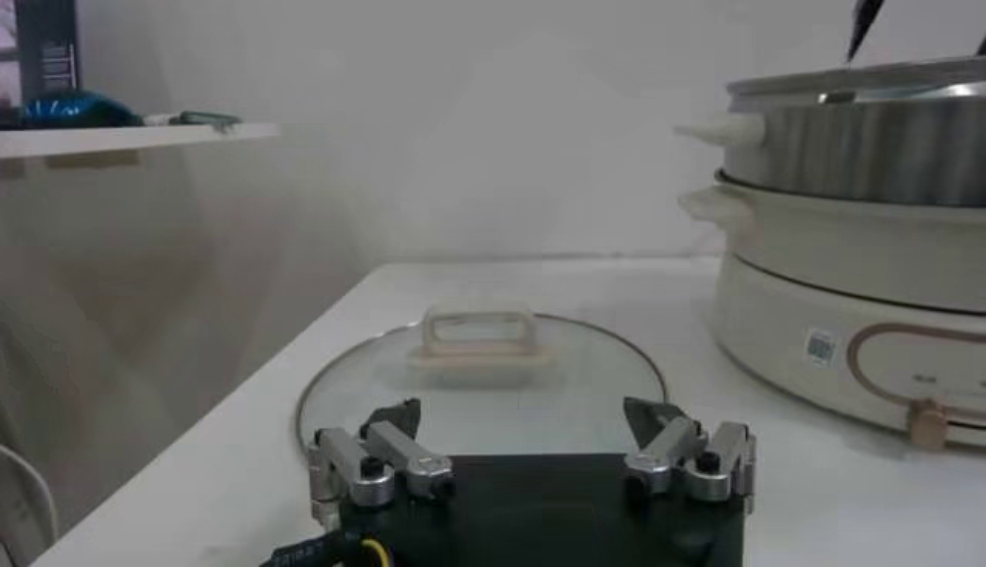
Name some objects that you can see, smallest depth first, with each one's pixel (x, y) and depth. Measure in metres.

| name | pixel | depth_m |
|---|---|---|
| glass pot lid | [959, 77] | 0.249 |
| white electric cooker | [851, 205] | 0.287 |
| white wall shelf | [54, 142] | 0.360 |
| glass pot lid | [510, 379] | 0.406 |
| blue plastic object | [67, 110] | 0.441 |

